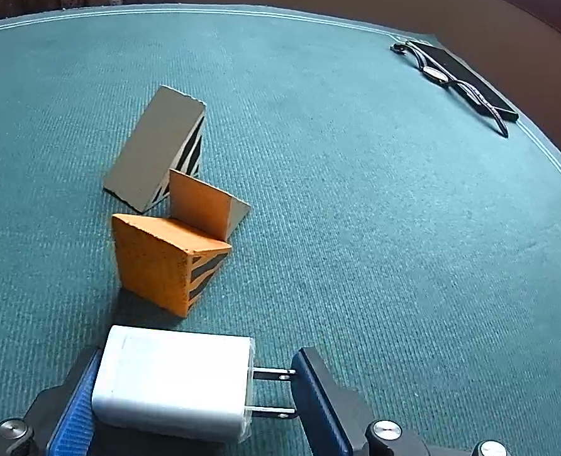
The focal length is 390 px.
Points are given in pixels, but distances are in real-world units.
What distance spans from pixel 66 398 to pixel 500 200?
0.281m

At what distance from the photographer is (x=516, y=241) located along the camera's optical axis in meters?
0.221

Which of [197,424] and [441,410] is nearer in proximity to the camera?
[197,424]

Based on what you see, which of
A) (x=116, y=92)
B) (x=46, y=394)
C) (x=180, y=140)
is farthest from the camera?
(x=116, y=92)

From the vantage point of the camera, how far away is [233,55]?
313mm

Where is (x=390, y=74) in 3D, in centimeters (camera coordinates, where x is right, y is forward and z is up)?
(11.7, 36.2, 15.4)

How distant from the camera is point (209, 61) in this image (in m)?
0.296

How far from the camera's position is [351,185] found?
0.707 ft

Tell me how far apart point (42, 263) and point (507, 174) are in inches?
12.88

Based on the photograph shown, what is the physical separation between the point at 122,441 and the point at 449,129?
322mm

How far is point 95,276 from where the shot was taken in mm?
140

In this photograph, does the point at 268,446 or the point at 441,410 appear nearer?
the point at 268,446

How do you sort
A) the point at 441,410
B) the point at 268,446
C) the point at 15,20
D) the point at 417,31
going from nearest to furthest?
the point at 268,446, the point at 441,410, the point at 15,20, the point at 417,31

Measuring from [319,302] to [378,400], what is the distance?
4.7 cm

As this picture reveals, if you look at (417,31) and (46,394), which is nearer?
(46,394)

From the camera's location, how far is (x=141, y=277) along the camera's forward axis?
0.127 metres

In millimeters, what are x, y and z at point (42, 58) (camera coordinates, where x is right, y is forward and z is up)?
(-197, 266, 154)

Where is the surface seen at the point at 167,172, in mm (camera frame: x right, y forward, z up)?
(-50, 167, 26)

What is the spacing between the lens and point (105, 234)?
0.156m

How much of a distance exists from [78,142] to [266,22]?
0.982ft

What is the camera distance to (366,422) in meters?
0.083

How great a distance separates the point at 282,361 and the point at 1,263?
0.123m

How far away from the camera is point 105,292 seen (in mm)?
137
